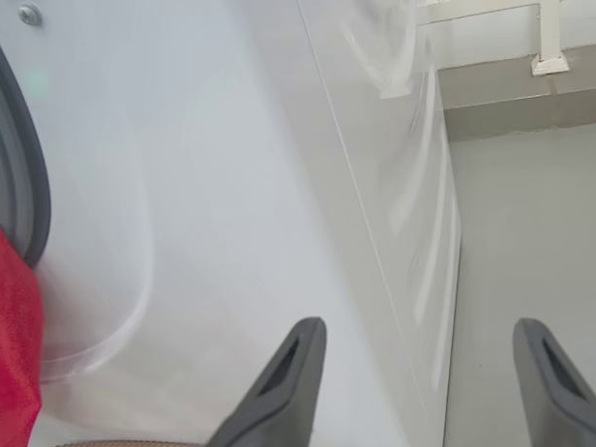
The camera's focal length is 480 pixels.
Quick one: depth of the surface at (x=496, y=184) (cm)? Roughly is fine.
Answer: 78
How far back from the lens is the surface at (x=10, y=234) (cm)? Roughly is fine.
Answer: 32
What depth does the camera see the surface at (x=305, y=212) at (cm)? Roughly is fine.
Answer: 22
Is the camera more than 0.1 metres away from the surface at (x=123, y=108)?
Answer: yes
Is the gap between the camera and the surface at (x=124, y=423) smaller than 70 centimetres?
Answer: yes
